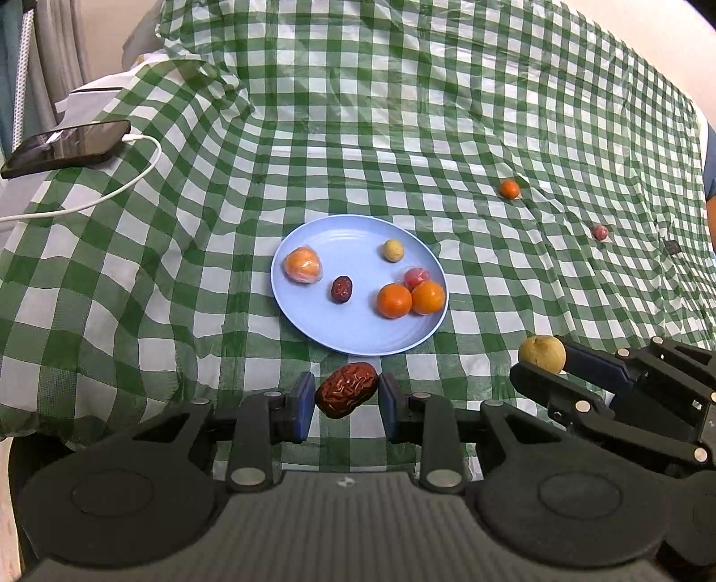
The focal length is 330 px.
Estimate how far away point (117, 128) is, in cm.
25.0
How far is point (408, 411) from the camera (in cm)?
10.3
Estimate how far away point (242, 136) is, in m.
0.503
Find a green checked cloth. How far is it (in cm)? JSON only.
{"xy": [402, 113], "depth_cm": 57.0}
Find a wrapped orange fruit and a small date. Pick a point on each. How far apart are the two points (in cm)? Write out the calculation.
Wrapped orange fruit: pixel (303, 266), depth ≈ 34.3 cm
Small date: pixel (341, 289), depth ≈ 35.0 cm
Difference across the image ≈ 4.6 cm
Depth difference = 35.0 − 34.3 = 0.7 cm
Total distance = √(difference across the image² + depth difference²) = √(4.6² + 0.7²) = 4.7 cm
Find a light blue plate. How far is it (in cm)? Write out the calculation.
Location: (353, 333)
Edges: (273, 258), (446, 313)
Size in the image = √((446 − 273)² + (313 − 258)²) = 182 px
True size ≈ 19.6 cm
Depth = focal length × true size / size in the image = 330 × 19.6 / 182 = 35.5 cm
